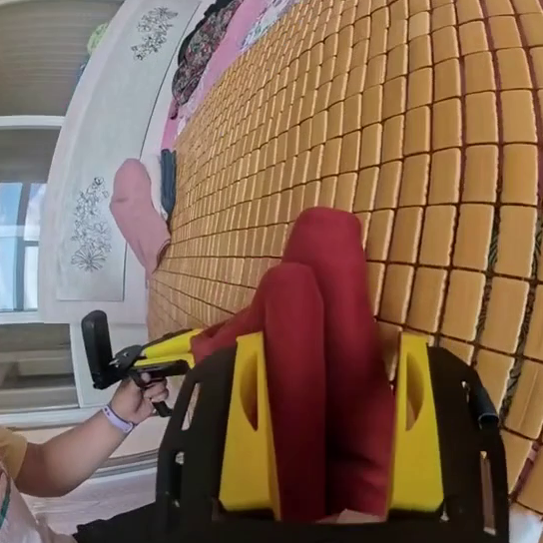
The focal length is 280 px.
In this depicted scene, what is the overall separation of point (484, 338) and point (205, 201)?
1.749 ft

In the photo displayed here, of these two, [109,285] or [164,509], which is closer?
[164,509]

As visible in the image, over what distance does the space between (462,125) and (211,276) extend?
41.8 cm

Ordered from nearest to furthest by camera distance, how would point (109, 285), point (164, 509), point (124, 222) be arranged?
point (164, 509) → point (124, 222) → point (109, 285)

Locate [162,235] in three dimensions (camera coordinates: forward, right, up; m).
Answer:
(0.828, -0.326, 0.115)

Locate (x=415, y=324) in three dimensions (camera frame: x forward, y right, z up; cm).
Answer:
(15.1, 8.6, -3.0)

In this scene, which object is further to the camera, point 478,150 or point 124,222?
point 124,222

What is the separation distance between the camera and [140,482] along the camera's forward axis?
55.40 inches

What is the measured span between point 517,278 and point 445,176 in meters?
0.078

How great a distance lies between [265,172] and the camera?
1.193 ft

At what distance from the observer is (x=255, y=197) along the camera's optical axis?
14.86 inches

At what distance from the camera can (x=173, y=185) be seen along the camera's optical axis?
0.866 metres

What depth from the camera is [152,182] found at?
0.851 meters

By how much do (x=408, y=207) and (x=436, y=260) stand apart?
0.044 metres

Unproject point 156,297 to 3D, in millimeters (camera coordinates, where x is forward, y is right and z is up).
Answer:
(1008, -426, -82)

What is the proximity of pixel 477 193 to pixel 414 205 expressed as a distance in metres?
0.043

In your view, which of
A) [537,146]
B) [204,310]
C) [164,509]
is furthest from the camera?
[204,310]

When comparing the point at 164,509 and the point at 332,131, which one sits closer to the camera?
the point at 164,509

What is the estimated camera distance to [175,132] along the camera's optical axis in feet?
3.666

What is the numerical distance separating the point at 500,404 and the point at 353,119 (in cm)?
24.4

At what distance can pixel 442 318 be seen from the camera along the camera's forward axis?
137 millimetres

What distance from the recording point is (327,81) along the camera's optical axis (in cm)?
27.0

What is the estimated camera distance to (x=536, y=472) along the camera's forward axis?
0.070m
